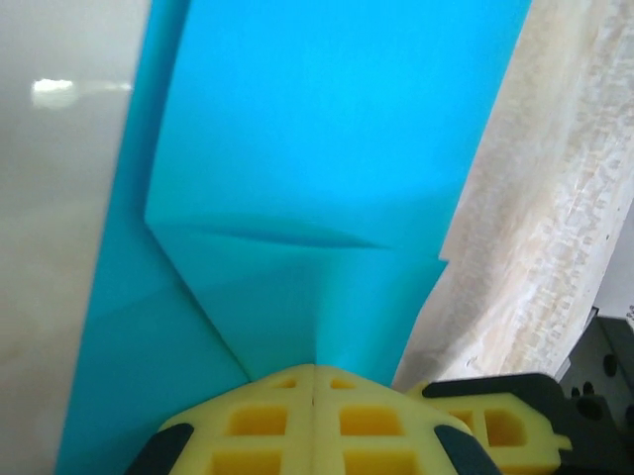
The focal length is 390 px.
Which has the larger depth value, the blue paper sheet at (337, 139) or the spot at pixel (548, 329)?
spot at pixel (548, 329)
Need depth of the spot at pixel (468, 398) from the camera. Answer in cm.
9.8
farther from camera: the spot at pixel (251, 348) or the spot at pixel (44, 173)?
spot at pixel (251, 348)
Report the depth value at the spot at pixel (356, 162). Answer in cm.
8.1
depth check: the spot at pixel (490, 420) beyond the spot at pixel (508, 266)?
No.
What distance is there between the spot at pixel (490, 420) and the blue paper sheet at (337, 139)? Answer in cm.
7.7
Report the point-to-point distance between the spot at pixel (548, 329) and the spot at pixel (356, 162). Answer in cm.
32.9
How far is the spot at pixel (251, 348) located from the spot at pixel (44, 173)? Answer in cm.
4.8
